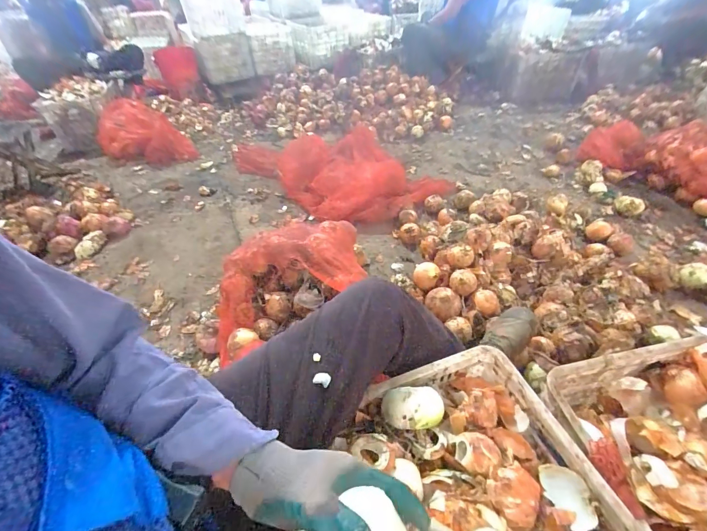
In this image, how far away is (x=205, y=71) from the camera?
2173 millimetres

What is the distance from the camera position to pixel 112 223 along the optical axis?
1329 millimetres

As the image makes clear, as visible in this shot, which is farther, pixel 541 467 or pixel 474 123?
pixel 474 123

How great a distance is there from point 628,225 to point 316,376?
1.44 meters

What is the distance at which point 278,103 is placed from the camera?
2000 millimetres

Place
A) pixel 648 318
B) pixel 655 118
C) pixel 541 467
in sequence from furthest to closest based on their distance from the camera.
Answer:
pixel 655 118, pixel 648 318, pixel 541 467

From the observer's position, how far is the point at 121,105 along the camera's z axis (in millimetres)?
1699

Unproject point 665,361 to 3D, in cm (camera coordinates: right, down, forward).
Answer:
(62.6, 19.2, 66.7)

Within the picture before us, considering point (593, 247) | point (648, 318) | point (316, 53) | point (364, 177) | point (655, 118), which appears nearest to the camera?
point (648, 318)

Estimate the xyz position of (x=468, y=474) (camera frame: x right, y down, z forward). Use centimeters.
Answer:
(16.8, 30.6, 48.7)

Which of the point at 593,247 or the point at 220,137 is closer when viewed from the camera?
the point at 593,247

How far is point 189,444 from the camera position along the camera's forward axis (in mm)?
336

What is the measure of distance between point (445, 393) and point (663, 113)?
212.4cm

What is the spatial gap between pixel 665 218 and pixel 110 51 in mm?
3131

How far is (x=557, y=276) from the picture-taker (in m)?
1.06

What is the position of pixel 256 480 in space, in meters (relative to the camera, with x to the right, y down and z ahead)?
(-0.092, 0.205, 0.316)

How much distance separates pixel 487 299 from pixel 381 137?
1160mm

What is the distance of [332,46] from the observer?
2152 millimetres

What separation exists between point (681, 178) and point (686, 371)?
3.978ft

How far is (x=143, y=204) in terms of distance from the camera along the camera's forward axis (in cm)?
147.7

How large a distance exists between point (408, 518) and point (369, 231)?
111.7 centimetres

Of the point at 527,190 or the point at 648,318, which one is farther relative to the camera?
the point at 527,190

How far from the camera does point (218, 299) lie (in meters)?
1.11
